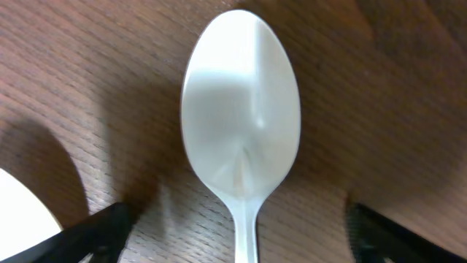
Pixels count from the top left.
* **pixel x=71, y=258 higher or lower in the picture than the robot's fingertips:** lower
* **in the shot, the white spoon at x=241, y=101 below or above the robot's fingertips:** above
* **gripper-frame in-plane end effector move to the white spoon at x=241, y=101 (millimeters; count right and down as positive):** [+3, -48]
